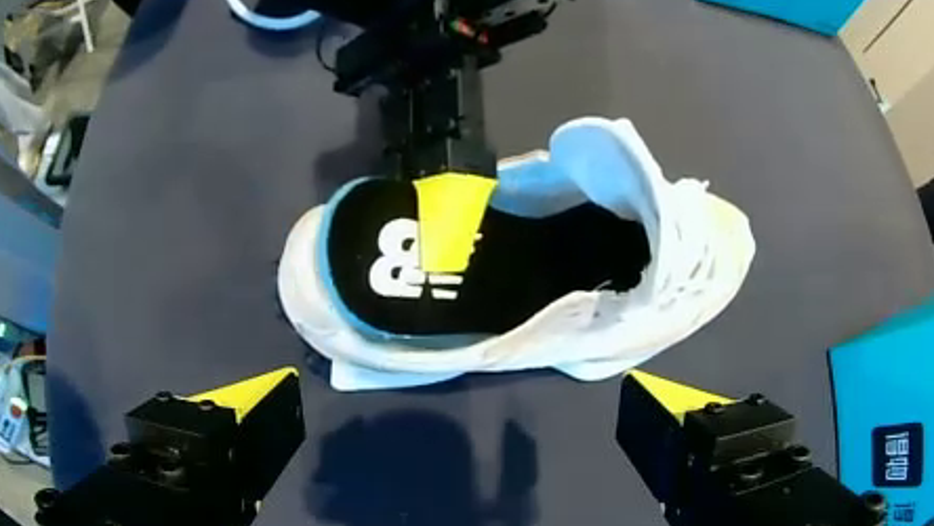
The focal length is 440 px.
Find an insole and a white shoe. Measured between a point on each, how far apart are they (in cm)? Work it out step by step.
Insole: pixel (529, 261), depth ~ 18.0 cm
White shoe: pixel (594, 335), depth ~ 19.9 cm
Gap across the image ~ 5.2 cm
Depth gap = 19.9 - 18.0 = 1.9 cm
Total distance = sqrt(gap across the image**2 + depth gap**2) = sqrt(5.2**2 + 1.9**2) = 5.5 cm
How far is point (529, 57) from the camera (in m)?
0.356
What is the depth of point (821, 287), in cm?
29.9
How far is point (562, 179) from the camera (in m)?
0.180
